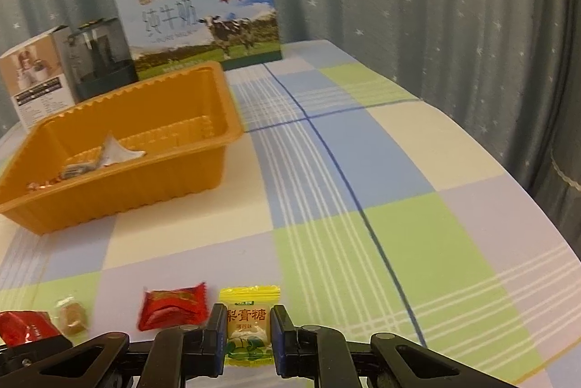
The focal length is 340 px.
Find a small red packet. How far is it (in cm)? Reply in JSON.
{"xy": [180, 306], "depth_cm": 21.0}
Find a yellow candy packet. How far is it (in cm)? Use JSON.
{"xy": [247, 304], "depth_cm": 14.6}
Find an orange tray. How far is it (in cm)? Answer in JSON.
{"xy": [180, 116], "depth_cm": 42.7}
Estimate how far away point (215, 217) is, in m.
0.291
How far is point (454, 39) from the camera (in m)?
0.784
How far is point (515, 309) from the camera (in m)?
0.170
